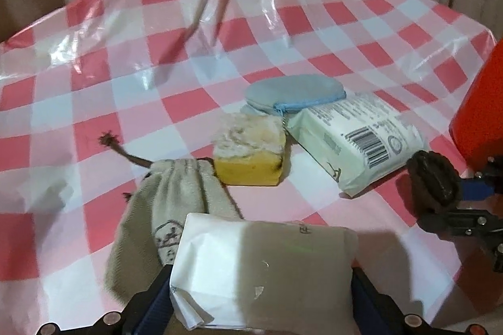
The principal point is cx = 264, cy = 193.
Q1. Please state where the light blue oval pouch is relative to the camera as three numbers (x, y, z) in centimeters, using axes x right, y down, z forward.
A1. (1.8, -10.0, 21.9)

Q2. in camera coordinates (x right, y down, z forward), what is the position of the white tissue pack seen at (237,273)? use centimeters.
A2. (-0.9, 2.9, 9.8)

Q3. in camera coordinates (x right, y down, z forward), what is the position of the yellow sponge? use centimeters.
A3. (-0.9, -4.3, 18.2)

